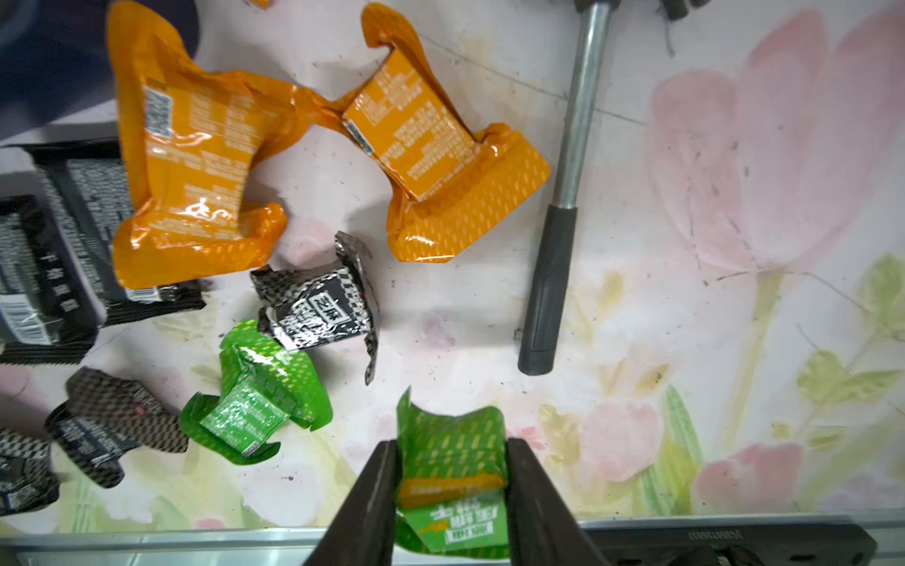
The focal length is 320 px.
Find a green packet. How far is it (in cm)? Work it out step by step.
Position in the image: (450, 498)
Opposite edges: (402, 473), (507, 474)
Size in pixels = √((507 − 402)² + (474 − 473)²) = 105 px
Actual size ≈ 2.9 cm
Distance = focal length × actual size / size in pixels = 320 × 2.9 / 105 = 8.8 cm
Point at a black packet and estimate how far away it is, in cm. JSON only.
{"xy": [322, 307], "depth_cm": 14.2}
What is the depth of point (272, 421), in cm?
16.9
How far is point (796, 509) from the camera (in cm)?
22.0
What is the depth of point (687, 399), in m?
0.179
